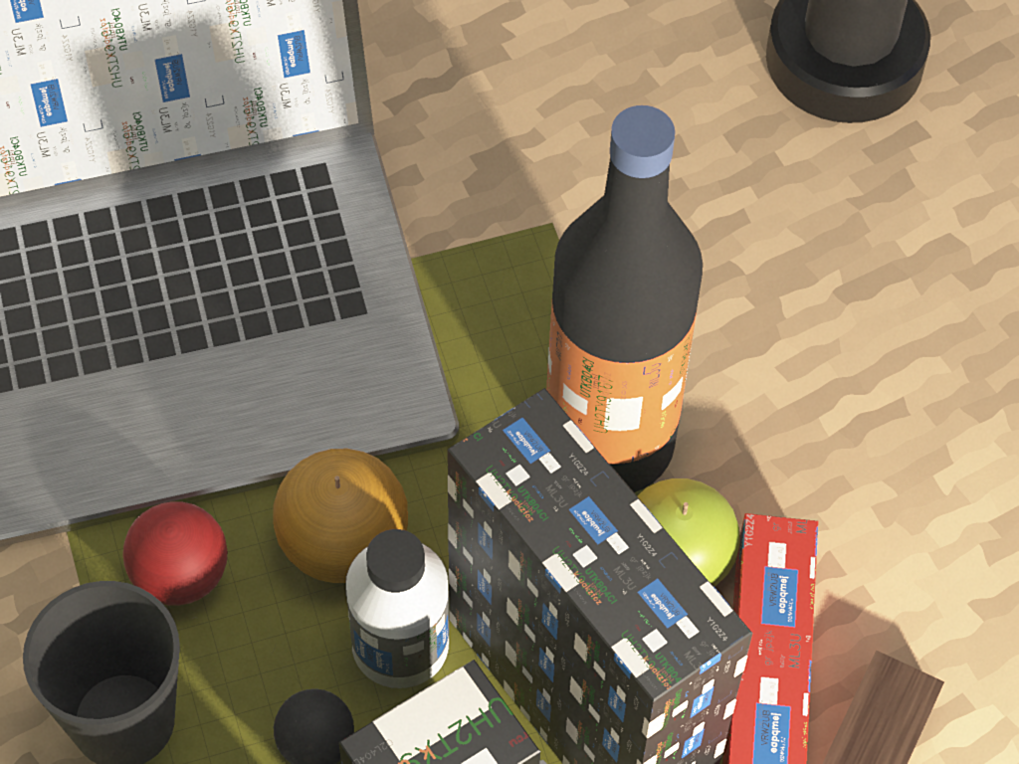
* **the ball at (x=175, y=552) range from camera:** 4.3 feet
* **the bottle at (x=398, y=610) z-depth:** 4.1 feet
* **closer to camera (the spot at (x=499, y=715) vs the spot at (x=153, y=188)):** the spot at (x=499, y=715)
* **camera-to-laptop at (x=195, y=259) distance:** 4.7 feet
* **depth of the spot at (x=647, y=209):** 3.8 feet
